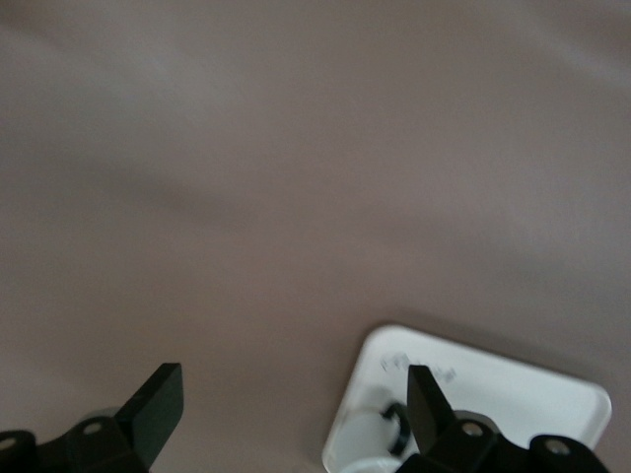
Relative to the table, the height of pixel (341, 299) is 0 mm.
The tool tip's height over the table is 265 mm.
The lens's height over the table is 412 mm.
